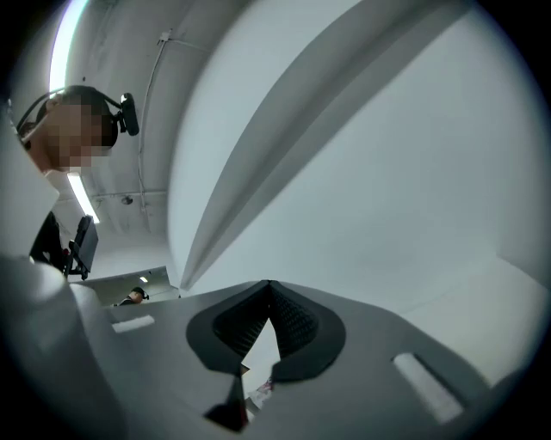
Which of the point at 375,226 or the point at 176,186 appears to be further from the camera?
the point at 176,186

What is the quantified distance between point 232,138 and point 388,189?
50.6 centimetres

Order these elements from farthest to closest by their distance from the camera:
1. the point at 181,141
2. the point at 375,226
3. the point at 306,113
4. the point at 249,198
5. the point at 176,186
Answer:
1. the point at 176,186
2. the point at 181,141
3. the point at 249,198
4. the point at 306,113
5. the point at 375,226

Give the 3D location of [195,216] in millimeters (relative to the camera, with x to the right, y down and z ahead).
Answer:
(-473, -1, 733)

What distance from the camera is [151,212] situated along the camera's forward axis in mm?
2363

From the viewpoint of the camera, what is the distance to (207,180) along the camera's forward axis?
1.897 ft

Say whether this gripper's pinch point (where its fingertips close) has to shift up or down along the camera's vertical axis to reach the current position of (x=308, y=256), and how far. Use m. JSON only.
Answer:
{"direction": "down", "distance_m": 0.087}

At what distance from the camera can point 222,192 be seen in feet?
1.888

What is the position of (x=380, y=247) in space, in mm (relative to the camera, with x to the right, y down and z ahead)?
(292, 83, 286)

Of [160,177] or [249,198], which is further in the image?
[160,177]

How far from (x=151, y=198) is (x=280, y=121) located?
302.9cm

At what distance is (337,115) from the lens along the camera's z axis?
1.070 ft

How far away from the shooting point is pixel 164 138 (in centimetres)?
138.4

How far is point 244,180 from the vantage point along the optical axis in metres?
0.588

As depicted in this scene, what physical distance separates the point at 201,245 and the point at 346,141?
44.32 inches

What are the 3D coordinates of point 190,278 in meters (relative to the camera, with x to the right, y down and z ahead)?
(-1.385, 1.033, 1.869)

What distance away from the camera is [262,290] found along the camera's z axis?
0.313 ft

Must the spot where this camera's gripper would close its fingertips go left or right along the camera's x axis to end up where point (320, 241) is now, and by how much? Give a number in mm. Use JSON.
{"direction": "right", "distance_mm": 164}

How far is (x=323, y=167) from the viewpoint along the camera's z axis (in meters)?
0.382

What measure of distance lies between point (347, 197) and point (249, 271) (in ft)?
1.991

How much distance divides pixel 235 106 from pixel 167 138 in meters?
1.858

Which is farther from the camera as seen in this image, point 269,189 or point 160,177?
point 160,177

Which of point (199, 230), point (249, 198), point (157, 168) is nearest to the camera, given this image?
point (249, 198)

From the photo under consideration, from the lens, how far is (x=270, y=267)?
0.571 m

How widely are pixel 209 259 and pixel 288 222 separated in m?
0.958

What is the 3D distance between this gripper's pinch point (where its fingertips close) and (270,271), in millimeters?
507

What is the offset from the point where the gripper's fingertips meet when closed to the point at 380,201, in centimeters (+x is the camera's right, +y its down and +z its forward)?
(28.9, -9.4, 17.7)
